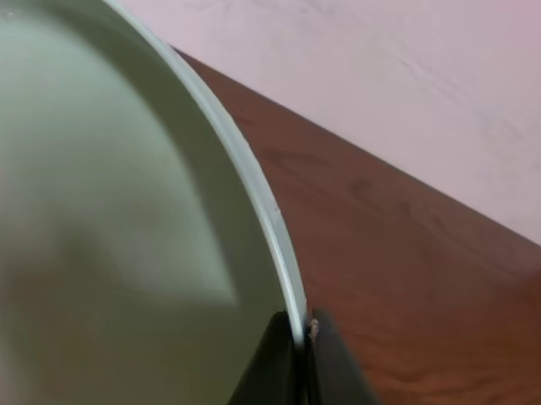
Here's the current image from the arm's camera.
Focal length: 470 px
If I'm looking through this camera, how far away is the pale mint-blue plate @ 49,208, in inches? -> 5.6 in.
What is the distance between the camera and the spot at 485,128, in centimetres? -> 64.7 cm.
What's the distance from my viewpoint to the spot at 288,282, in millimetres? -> 89 mm.
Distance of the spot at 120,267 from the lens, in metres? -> 0.134 m.
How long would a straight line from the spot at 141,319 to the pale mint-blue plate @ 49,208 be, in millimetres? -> 44 mm.
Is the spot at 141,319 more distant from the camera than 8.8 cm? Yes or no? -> Yes.
